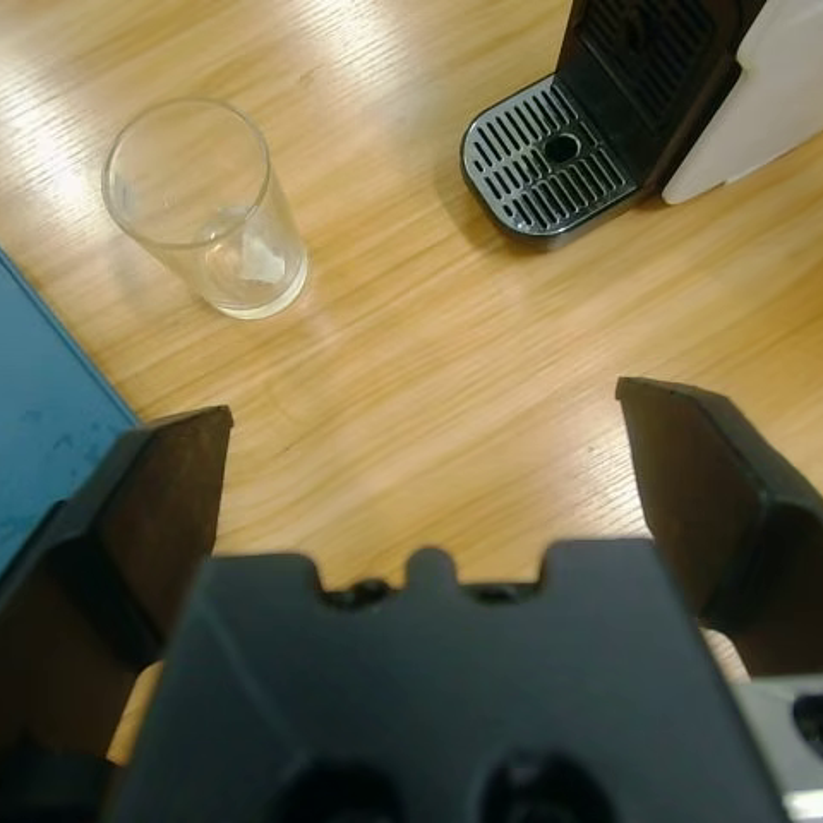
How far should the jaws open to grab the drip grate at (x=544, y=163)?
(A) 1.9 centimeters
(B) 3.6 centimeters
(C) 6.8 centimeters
C

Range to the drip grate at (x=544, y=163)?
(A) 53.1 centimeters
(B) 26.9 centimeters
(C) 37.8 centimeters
B

